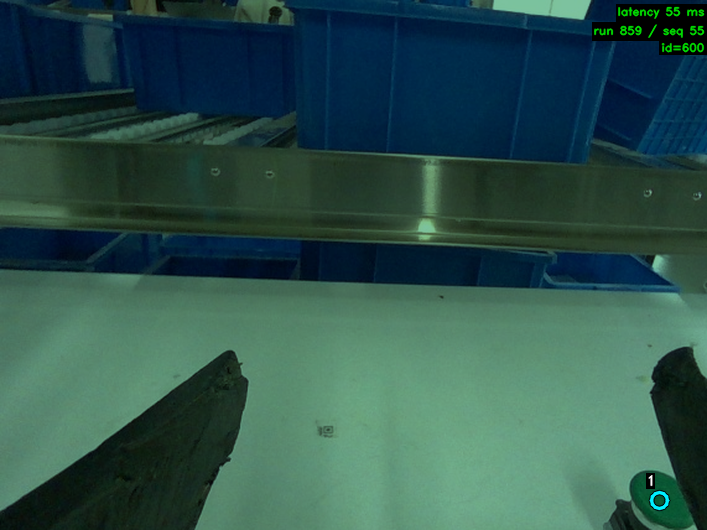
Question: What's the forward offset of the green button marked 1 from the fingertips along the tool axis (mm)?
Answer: 108 millimeters.

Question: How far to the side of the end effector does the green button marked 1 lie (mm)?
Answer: Right 147 millimeters.

